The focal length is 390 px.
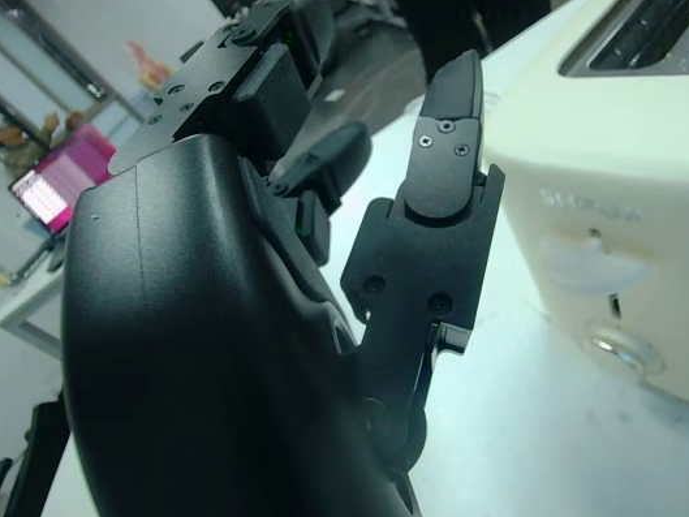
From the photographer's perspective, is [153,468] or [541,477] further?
[541,477]

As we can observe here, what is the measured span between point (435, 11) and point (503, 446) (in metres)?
0.897

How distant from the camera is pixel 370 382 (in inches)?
2.60

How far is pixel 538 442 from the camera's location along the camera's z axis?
20.4cm

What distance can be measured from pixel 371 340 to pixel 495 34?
0.990m

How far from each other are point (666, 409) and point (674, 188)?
0.457 ft

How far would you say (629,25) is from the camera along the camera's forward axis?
0.496 feet

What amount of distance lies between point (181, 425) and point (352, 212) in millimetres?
436

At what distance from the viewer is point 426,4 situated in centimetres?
81.3

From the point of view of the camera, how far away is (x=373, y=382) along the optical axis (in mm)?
66

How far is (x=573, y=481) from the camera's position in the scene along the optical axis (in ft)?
0.606

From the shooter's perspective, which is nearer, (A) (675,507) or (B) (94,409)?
(B) (94,409)

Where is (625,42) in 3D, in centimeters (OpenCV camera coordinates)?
(11.6, -8.9, 14.9)

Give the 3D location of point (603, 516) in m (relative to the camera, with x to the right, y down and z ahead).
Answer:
(0.115, 0.114, 0.170)

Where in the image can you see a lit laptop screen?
(52,176)

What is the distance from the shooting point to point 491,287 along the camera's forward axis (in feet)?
0.917

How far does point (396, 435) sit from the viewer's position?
0.063 meters

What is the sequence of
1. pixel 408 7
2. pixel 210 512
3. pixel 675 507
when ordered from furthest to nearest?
pixel 408 7 > pixel 675 507 > pixel 210 512
